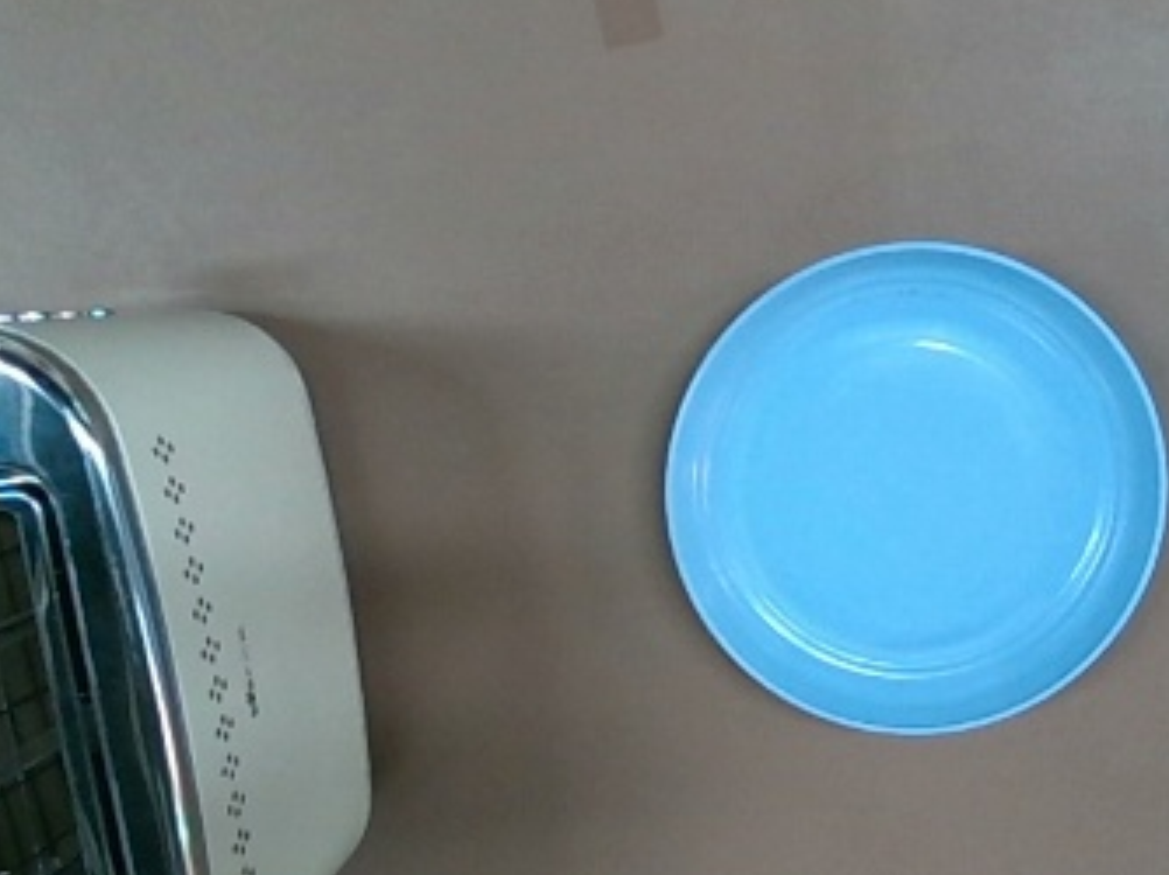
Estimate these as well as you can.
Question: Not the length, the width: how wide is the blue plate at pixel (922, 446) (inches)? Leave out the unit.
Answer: 7.8

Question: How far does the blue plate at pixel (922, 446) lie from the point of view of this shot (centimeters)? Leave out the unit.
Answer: 55.3

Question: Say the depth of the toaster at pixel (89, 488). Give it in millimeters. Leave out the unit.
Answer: 396

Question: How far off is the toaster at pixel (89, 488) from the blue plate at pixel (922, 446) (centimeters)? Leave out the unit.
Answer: 31.1

